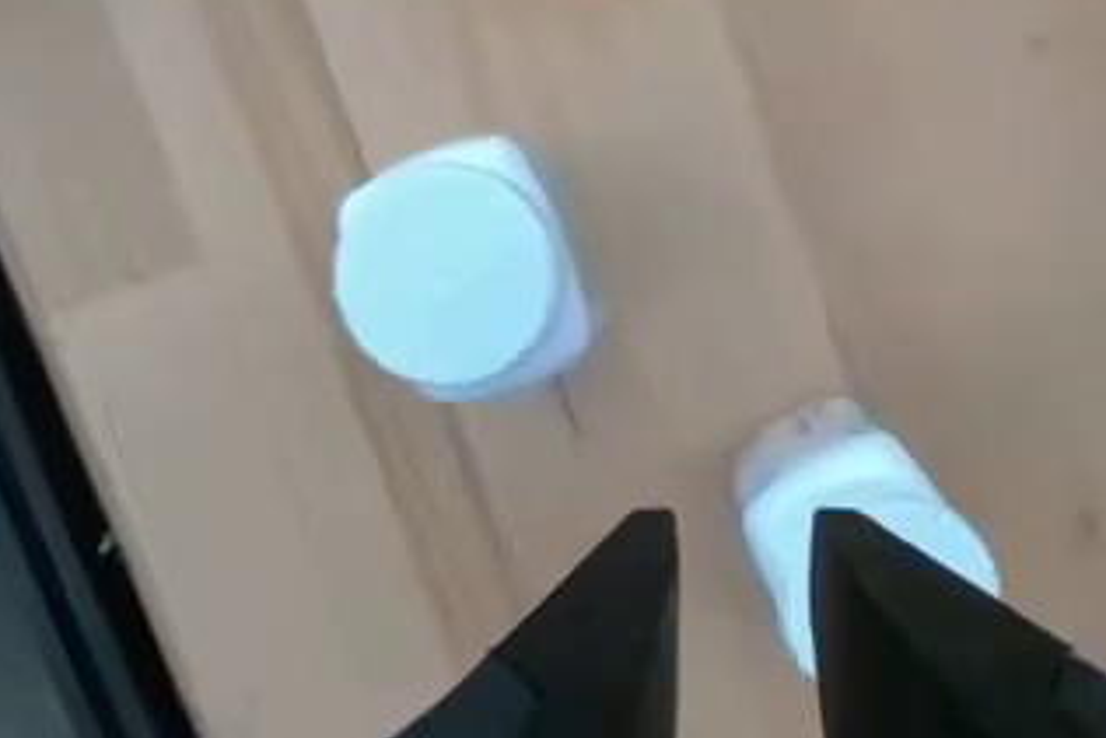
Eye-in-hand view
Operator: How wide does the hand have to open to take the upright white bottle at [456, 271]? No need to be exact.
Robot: 0.04 metres
